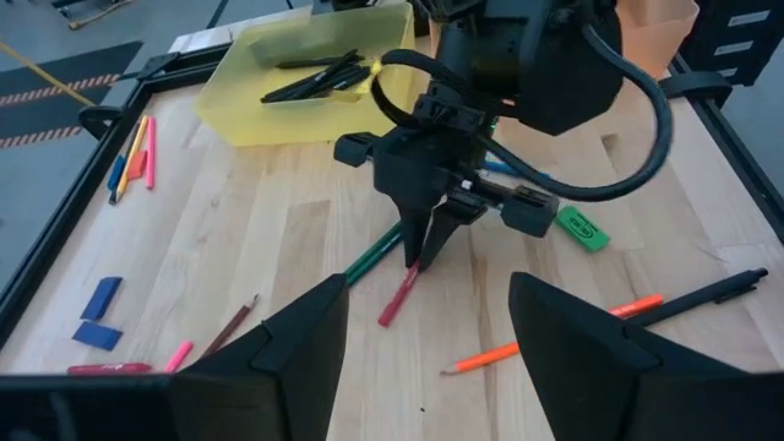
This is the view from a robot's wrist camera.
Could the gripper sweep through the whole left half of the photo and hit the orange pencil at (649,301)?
no
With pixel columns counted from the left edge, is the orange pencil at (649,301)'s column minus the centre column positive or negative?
positive
